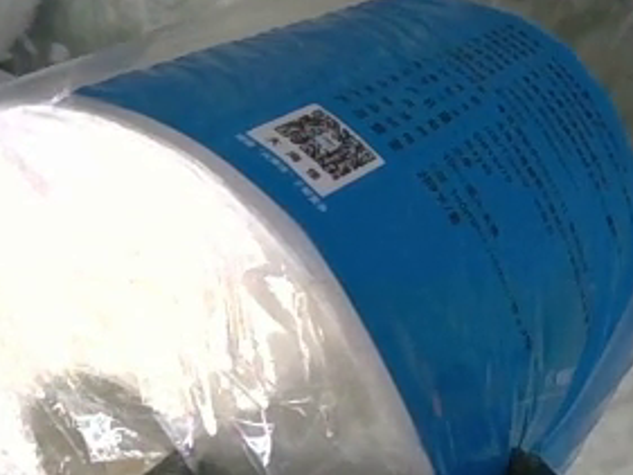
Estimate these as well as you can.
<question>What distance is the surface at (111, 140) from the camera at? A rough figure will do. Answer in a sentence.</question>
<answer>The surface at (111, 140) has a depth from the camera of 12 centimetres.</answer>
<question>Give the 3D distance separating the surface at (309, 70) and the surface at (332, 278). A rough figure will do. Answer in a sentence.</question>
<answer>The 3D distance between the surface at (309, 70) and the surface at (332, 278) comes to 4 centimetres.</answer>
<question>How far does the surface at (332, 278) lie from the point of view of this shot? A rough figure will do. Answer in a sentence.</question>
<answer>In camera coordinates, the surface at (332, 278) has a depth of 11 centimetres.</answer>
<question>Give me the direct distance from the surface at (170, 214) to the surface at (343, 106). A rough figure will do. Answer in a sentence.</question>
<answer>From the surface at (170, 214) to the surface at (343, 106) it is 3 centimetres.</answer>
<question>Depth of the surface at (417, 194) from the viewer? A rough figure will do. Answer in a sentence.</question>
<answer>Looking through the camera, the surface at (417, 194) is about 13 centimetres away.</answer>
